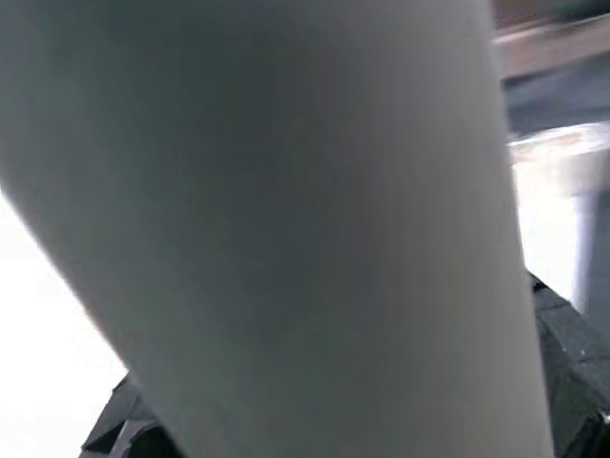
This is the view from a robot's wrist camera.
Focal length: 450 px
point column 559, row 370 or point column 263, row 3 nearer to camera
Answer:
Point column 263, row 3
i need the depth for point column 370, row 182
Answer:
4.6 cm
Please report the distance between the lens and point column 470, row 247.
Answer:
5.2 cm
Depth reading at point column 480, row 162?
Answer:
5.1 cm
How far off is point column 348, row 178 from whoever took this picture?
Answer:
4.6 cm
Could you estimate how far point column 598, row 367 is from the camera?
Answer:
6.0 cm
